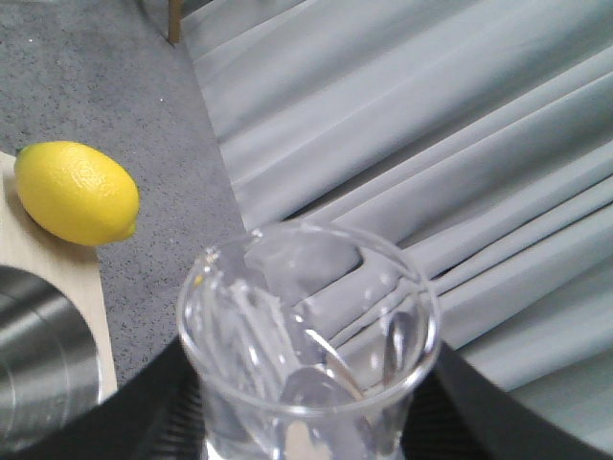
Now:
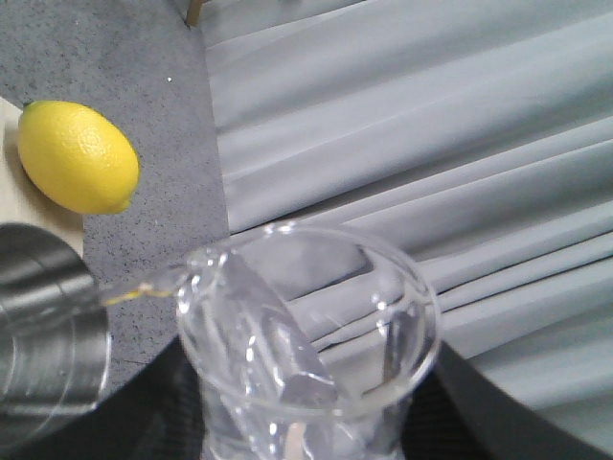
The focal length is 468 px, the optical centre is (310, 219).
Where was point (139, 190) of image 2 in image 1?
[149, 212]
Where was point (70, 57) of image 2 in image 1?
[58, 97]
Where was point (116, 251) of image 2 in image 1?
[136, 275]
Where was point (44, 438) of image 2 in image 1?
on the gripper
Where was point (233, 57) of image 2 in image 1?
[220, 65]
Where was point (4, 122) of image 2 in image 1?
[2, 171]
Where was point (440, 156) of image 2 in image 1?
[441, 123]
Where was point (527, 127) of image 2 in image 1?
[524, 77]
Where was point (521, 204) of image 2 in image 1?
[531, 155]
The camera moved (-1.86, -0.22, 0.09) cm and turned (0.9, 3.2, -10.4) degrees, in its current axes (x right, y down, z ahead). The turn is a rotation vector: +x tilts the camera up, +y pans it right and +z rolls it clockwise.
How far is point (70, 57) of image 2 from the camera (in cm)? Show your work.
In image 1: (58, 97)
Lens distortion: small
With the camera's turn undone = (58, 97) rotated by (-0.9, -3.2, 10.4) degrees = (51, 54)
Shift in x = 51 - 70 = -19 px
Pixels from centre = 51 - 310 = -259 px
Depth = (focal length * move right - pixels from centre * move ahead) / shift = (468 * (-1.86) - (-259) * 0.09) / (-19) = (-870.48 - (-23.31)) / (-19) = -847.17 / (-19) = 44.6 cm
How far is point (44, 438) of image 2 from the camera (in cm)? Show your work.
In image 1: it moves with the camera, so can't triangulate
Depth by eye: about 6.6 cm
